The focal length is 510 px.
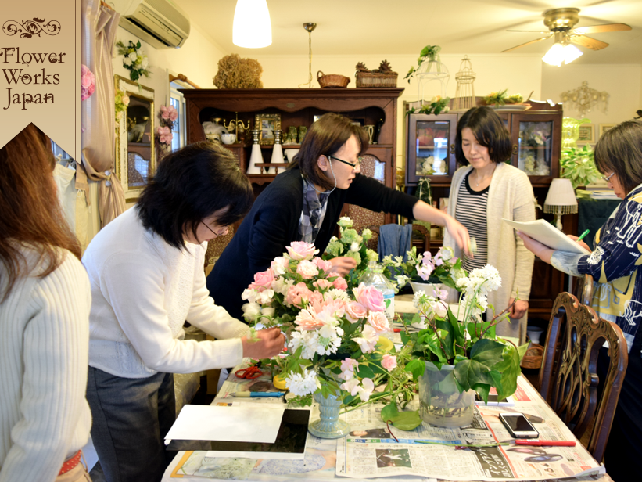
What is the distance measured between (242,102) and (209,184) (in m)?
3.24

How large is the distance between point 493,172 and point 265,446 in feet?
6.36

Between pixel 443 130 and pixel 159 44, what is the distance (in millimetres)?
2296

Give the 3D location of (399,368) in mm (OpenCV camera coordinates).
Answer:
(207, 339, 1340)

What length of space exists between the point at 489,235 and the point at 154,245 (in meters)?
1.80

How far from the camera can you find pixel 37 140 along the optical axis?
32.7 inches

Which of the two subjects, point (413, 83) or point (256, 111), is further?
point (413, 83)

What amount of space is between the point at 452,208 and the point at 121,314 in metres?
2.00

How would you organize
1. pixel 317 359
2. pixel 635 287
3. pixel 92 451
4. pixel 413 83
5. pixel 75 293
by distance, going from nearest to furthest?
pixel 75 293 → pixel 317 359 → pixel 635 287 → pixel 92 451 → pixel 413 83

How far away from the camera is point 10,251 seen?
0.80 metres

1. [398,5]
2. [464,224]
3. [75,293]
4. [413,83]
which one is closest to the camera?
[75,293]

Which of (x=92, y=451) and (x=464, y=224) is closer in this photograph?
(x=92, y=451)

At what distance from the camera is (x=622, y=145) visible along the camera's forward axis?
5.93ft

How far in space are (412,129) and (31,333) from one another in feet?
12.3

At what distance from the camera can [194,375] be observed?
2.34m

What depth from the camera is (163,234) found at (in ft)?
4.16

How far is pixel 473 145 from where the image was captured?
2538 mm

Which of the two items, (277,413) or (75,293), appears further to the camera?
(277,413)

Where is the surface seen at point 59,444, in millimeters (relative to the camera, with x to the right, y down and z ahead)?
(-423, 328, 828)

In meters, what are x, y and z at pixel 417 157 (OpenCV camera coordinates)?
(0.81, -0.70, 4.24)

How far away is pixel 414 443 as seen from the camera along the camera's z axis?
1.15 meters

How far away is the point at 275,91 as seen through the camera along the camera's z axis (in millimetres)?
4237

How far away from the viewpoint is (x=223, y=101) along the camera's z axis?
427cm
